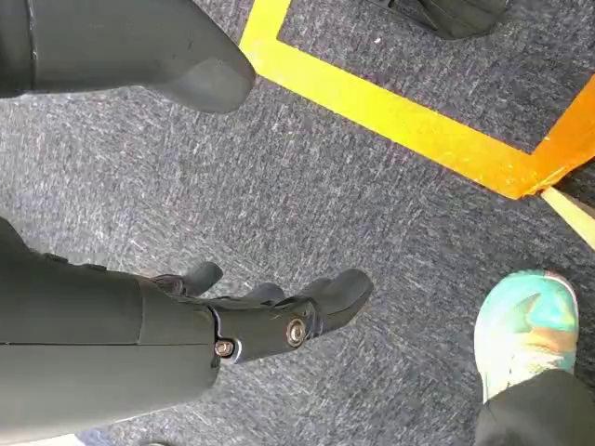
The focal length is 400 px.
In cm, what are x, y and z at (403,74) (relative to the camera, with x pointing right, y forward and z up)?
(13.3, 52.7, 18.9)

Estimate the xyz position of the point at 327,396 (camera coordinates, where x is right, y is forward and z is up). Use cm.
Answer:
(5.0, 69.1, -29.7)

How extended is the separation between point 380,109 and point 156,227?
452mm

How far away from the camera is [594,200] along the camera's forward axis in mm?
489

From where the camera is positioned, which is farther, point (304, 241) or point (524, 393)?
point (304, 241)

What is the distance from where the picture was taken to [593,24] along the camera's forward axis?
1.481 ft

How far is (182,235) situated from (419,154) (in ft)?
1.396

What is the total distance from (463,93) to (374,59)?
0.119m

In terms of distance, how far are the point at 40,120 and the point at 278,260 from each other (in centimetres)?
59.5

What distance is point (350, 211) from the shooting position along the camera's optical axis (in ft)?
1.946

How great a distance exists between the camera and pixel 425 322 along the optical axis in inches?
23.38

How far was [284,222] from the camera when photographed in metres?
0.637

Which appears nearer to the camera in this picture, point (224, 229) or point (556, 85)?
point (556, 85)

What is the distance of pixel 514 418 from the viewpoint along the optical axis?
375 millimetres

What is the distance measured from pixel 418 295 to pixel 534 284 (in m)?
0.144

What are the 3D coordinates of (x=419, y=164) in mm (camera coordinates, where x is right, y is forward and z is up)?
(158, 543, 76)

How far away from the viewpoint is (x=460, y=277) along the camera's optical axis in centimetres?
56.0

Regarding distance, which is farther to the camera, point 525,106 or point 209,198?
point 209,198

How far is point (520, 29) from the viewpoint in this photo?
473 millimetres

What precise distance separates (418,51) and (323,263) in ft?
1.044

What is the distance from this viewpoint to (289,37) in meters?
0.570
